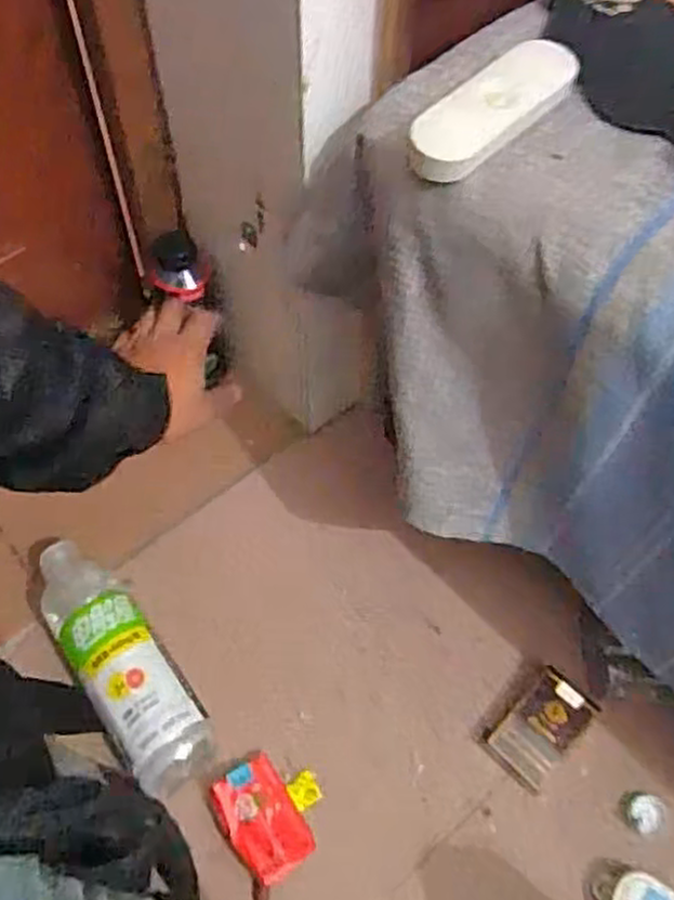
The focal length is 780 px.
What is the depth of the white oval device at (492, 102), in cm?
49.4
